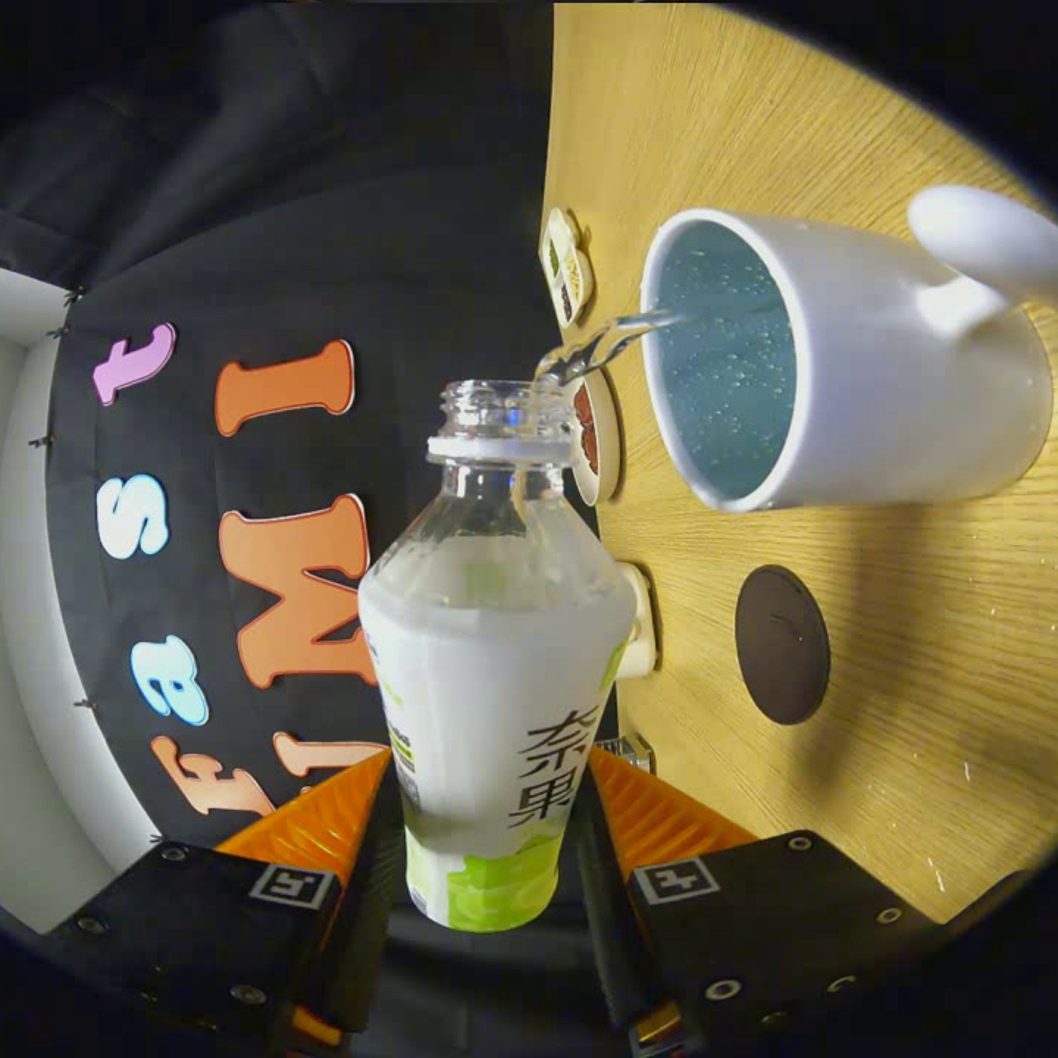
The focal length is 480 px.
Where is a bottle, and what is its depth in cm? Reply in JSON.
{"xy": [497, 604], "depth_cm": 8.5}
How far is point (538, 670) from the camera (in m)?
0.084
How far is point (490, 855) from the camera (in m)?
0.108
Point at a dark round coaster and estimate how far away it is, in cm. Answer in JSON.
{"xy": [778, 614], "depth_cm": 23.3}
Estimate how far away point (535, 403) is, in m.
0.092
